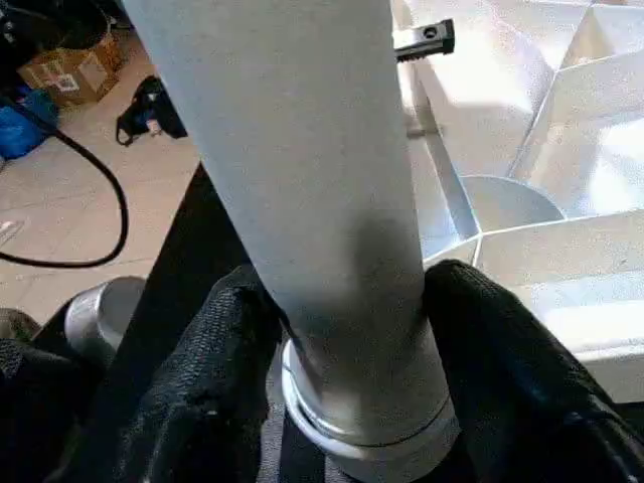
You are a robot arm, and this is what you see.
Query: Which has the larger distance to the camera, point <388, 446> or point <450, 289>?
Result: point <388, 446>
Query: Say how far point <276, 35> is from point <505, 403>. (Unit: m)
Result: 0.070
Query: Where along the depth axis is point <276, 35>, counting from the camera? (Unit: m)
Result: 0.054
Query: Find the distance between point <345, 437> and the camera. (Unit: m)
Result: 0.113
